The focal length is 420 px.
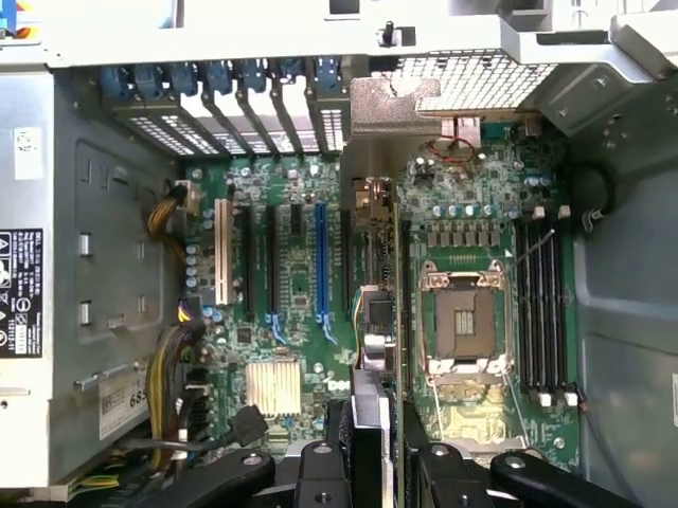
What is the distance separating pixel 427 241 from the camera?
1.132 feet

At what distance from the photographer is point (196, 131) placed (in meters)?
0.291

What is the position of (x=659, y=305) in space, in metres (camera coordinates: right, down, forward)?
(0.191, 0.028, 0.245)

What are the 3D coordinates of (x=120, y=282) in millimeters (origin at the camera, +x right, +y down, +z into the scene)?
(-141, 15, 268)

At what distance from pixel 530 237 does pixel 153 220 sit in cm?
29.0

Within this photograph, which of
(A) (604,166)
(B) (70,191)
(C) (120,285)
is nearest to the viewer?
(B) (70,191)

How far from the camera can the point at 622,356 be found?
0.927 ft

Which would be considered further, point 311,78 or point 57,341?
point 311,78

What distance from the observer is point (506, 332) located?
13.39 inches

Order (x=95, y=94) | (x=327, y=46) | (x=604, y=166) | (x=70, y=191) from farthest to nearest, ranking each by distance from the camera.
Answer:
(x=604, y=166)
(x=95, y=94)
(x=70, y=191)
(x=327, y=46)

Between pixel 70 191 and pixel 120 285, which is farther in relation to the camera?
pixel 120 285

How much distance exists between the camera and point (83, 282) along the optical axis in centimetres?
23.1

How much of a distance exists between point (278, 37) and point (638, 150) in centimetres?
23.0

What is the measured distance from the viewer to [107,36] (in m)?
0.204

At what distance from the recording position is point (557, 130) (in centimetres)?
34.5

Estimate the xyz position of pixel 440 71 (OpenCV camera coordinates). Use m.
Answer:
(0.061, -0.113, 0.249)

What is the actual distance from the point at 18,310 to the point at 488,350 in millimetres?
316

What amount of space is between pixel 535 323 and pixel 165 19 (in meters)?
0.395

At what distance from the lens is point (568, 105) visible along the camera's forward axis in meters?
0.270

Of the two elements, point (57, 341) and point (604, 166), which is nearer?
point (57, 341)

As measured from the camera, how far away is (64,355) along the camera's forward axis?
0.701ft

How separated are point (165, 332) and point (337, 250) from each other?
5.77 inches

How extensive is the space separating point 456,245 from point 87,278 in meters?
0.261
